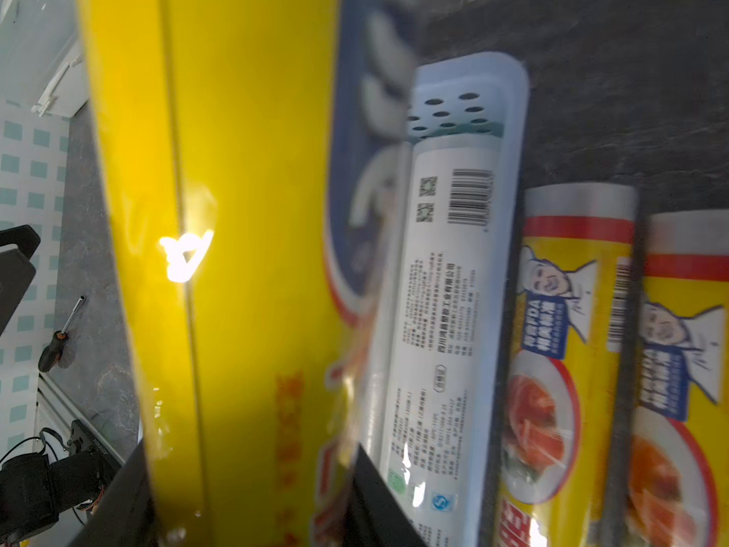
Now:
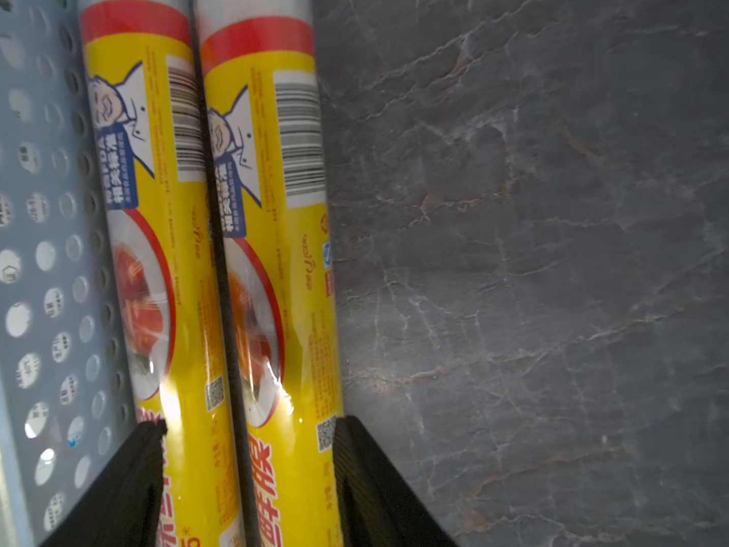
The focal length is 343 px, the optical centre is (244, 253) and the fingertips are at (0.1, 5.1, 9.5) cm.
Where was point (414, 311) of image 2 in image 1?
out of view
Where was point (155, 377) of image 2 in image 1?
[541, 491]
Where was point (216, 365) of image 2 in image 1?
[598, 509]
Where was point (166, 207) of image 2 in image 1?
[590, 367]
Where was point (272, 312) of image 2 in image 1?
[708, 500]
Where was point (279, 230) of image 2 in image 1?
out of view
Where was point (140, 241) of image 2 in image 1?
[557, 385]
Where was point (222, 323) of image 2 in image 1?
[609, 473]
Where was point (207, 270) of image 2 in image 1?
[609, 424]
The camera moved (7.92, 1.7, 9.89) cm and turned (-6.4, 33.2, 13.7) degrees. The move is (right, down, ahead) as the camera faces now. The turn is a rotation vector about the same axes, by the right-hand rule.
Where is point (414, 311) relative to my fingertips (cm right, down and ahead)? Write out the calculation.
Match in image 1: out of view, so can't triangulate
Estimated depth ≈ 14.9 cm
Right of the camera ≈ 7.4 cm
Down from the camera ≈ 2.3 cm
Offset = (right, down, depth) - fingertips = (7.4, 2.3, 14.9) - (0.1, 5.1, 9.5) = (7.3, -2.8, 5.4) cm
Would closing now pinch that exact spot? no
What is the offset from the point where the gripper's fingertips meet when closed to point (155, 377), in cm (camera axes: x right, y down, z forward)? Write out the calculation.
Match in image 1: (541, 491)
Lens distortion: small
With the camera's turn undone = (541, 491) rotated by (6.4, -33.2, -13.7) degrees = (312, 354)
Disparity in x = 312 - 155 = 157 px
Pixels from centre = 312 - 244 = 68 px
Depth = (focal length * move right - pixels from centre * move ahead) / disparity = (343 * 7.92 - 68 * 9.89) / 157 = (2716.56 - 672.52) / 157 = 2044.04 / 157 = 13.0 cm
Right of the camera ≈ -3.4 cm
Down from the camera ≈ 4.4 cm
Offset = (right, down, depth) - fingertips = (-3.4, 4.4, 13.0) - (0.1, 5.1, 9.5) = (-3.5, -0.7, 3.5) cm
Would closing now pinch that exact spot? no
